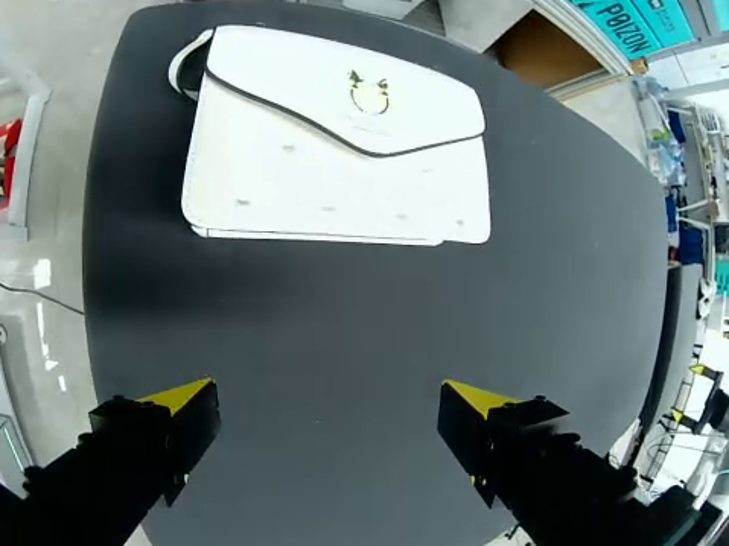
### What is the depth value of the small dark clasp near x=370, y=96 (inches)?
6.7 in

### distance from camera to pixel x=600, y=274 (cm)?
40.7 cm

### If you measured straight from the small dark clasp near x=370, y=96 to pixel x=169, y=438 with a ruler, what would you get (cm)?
19.1 cm

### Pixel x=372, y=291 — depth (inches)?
9.9 in

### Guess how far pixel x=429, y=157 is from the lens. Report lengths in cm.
19.2 cm

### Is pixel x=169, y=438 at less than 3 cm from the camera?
no

